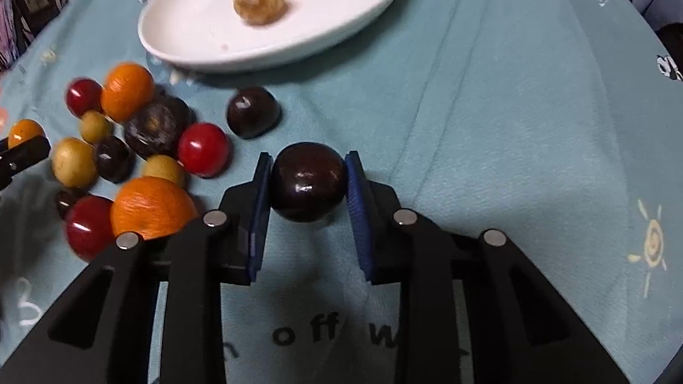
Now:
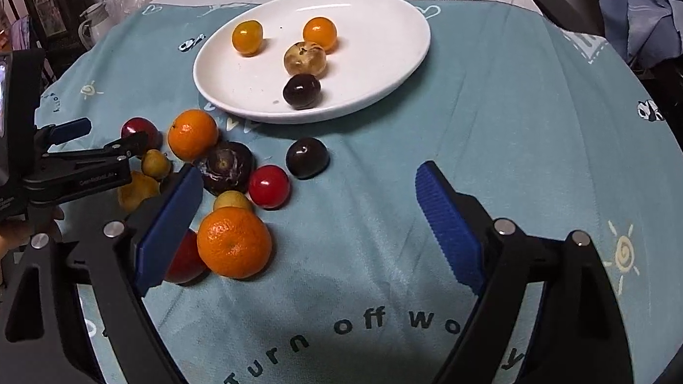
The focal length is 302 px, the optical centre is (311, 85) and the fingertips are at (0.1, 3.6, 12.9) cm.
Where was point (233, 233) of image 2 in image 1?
[144, 211]
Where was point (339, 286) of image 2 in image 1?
[281, 282]
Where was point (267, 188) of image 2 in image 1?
[198, 151]
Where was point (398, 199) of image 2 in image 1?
[365, 164]
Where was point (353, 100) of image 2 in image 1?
[310, 40]
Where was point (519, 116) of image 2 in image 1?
[526, 56]
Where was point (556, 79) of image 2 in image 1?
[568, 17]
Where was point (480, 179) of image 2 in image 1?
[479, 131]
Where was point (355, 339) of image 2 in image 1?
[300, 353]
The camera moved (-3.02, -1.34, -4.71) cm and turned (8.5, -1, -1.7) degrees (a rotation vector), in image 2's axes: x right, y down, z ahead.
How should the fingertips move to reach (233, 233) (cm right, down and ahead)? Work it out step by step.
Match in image 1: (144, 211)
Lens distortion: too large to triangulate
Estimated depth ≈ 14.9 cm
Right of the camera ≈ -4.4 cm
Down from the camera ≈ 8.2 cm
From the fingertips = (right, down, depth) − fingertips = (-4.4, 8.2, 14.9) − (0.1, 3.6, 12.9) = (-4.5, 4.6, 2.0) cm
Is that point where the fingertips would close? no
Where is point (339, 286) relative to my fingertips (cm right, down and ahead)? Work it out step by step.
Match in image 1: (281, 282)
Lens distortion: too large to triangulate
Estimated depth ≈ 14.4 cm
Right of the camera ≈ 1.6 cm
Down from the camera ≈ 11.5 cm
From the fingertips = (right, down, depth) − fingertips = (1.6, 11.5, 14.4) − (0.1, 3.6, 12.9) = (1.5, 7.9, 1.5) cm
Is that point where the fingertips would close? no
